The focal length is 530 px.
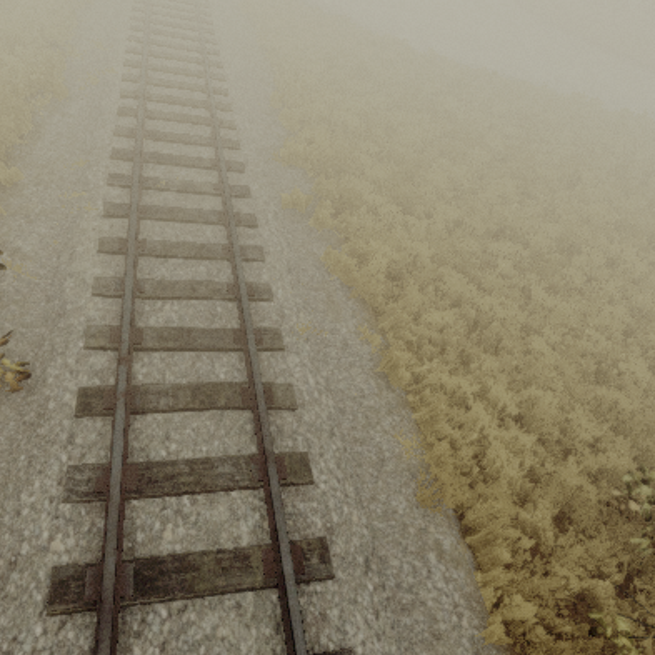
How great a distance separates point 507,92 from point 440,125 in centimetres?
687

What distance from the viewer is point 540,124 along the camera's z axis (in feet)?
61.5

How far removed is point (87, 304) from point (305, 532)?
4.20 m

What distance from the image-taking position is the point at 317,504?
5.65 m

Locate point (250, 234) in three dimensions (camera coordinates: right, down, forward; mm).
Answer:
(-1315, -1586, 9215)

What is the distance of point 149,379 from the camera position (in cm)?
642

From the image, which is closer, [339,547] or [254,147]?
[339,547]

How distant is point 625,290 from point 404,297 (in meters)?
5.80

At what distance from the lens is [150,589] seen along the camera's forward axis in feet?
15.2

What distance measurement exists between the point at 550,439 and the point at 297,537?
4.28m

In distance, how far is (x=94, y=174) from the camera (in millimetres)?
9579

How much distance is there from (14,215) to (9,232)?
47cm

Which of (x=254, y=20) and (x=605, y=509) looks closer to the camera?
(x=605, y=509)

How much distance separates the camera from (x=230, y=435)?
6064mm

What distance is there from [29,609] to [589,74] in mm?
34211

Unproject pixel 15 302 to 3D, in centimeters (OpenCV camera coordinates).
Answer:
(-412, -32, 708)

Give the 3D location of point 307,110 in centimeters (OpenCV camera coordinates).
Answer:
(-56, -600, 1506)

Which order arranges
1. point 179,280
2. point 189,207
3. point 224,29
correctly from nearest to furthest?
point 179,280 → point 189,207 → point 224,29

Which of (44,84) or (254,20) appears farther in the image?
(254,20)

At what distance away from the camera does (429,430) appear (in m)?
7.36

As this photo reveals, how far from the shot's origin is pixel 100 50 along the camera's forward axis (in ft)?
47.1

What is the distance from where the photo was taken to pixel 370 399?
23.5 feet

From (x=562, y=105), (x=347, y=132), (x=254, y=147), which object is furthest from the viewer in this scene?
(x=562, y=105)
